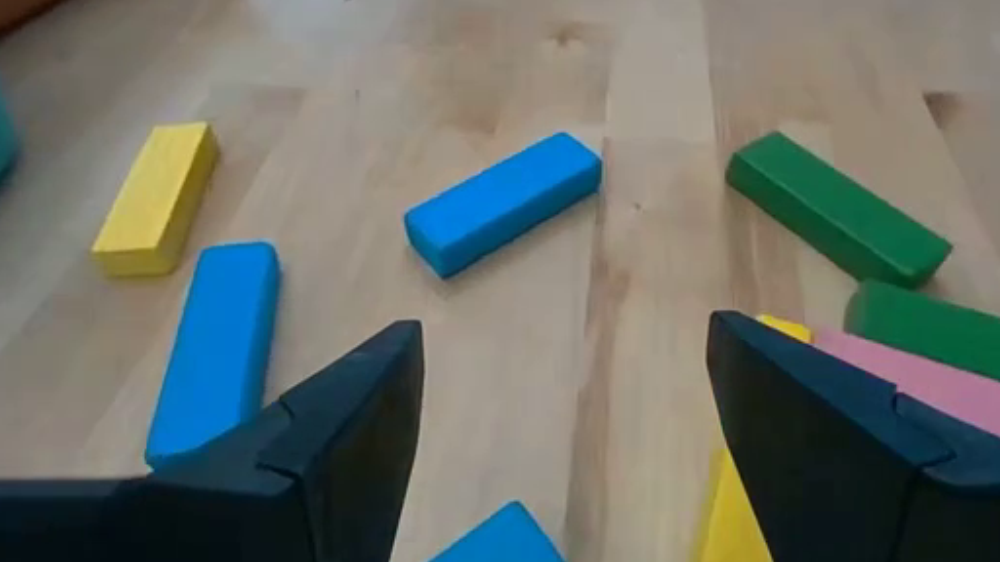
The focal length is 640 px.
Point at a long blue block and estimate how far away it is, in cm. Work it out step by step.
Pixel: (219, 361)
Edge pixels: (175, 345), (263, 369)
Apparent size = sqrt((263 - 175)^2 + (369 - 345)^2) = 91 px
Physical size ≈ 2.8 cm
Depth = focal length * physical size / apparent size = 640 * 2.8 / 91 = 19.7 cm
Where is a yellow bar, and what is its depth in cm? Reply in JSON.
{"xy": [141, 240], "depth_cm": 21.8}
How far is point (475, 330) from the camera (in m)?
0.205
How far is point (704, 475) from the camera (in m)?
0.170
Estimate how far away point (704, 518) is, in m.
0.147
